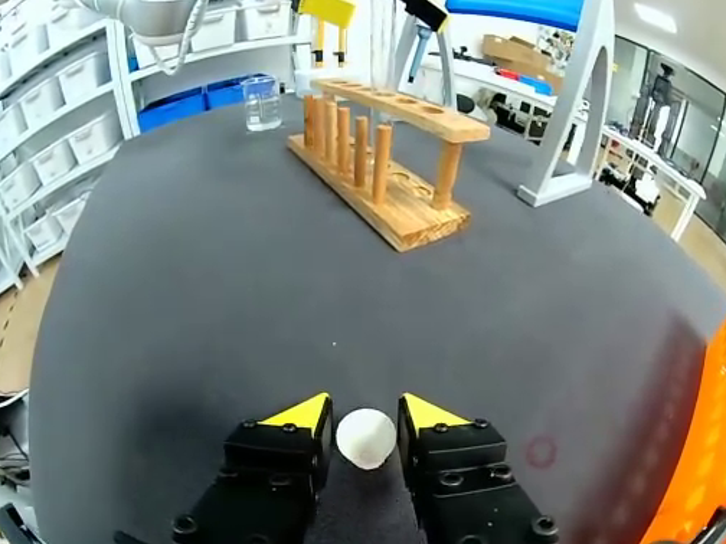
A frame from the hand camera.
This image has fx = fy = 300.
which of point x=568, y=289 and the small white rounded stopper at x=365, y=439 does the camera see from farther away Point x=568, y=289
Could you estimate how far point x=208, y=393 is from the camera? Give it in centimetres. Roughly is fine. Approx. 13 centimetres
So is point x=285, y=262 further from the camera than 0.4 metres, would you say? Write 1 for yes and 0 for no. 0
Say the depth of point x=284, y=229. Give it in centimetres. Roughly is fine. Approx. 23 centimetres
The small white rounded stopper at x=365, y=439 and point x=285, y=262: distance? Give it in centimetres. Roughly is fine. Approx. 14 centimetres
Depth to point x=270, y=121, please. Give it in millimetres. Approx. 418 millimetres
